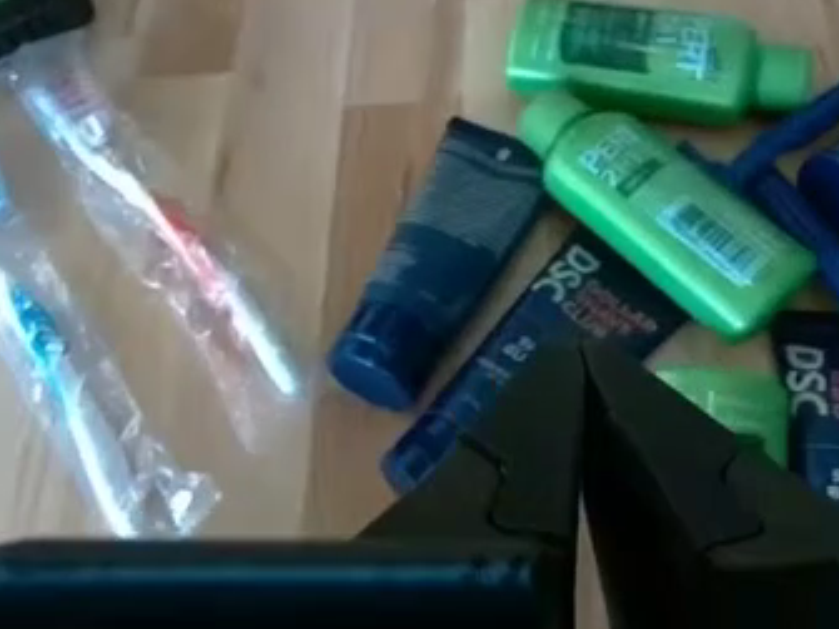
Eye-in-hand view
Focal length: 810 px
To separate the green bottle at pixel [727, 264] from the gripper, is it good advice to move the green bottle at pixel [727, 264] toward the camera image's left? no
If the robot turned its wrist camera as little as possible so that the green bottle at pixel [727, 264] ended up dead centre, would it turn right or left? right
